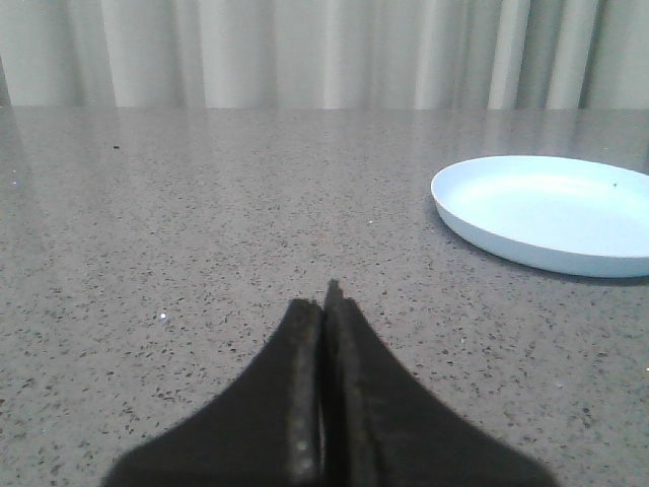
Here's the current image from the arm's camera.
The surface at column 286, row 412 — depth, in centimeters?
7.0 cm.
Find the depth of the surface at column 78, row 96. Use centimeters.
75.6 cm.
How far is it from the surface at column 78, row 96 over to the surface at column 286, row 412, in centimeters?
80.6 cm.
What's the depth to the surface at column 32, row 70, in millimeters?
720 mm.
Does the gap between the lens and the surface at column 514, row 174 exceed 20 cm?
Yes.
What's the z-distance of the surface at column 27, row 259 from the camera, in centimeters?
31.7 cm.
